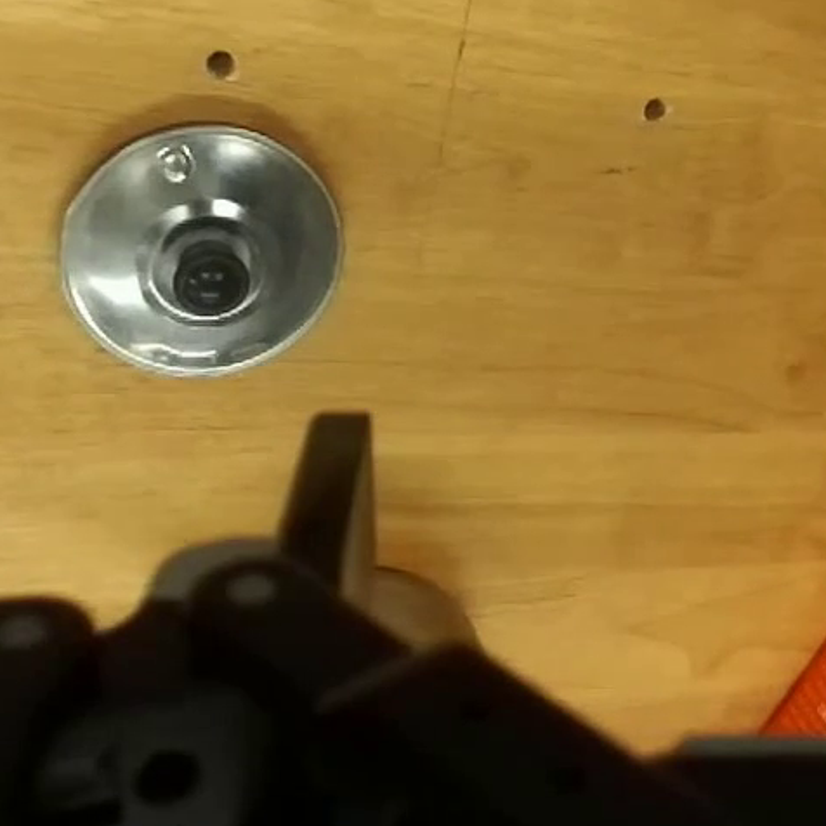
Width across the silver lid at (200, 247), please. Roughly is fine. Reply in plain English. The silver lid at (200, 247) measures 9 cm across.
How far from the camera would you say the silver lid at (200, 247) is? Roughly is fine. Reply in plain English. The silver lid at (200, 247) lies at roughly 42 cm from the camera.
